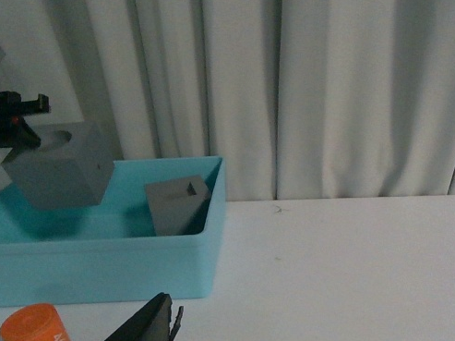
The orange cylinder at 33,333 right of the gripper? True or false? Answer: false
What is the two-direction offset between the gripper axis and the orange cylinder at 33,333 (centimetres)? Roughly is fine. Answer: left: 22 and down: 19
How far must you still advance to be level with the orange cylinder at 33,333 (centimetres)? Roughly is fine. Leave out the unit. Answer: 15
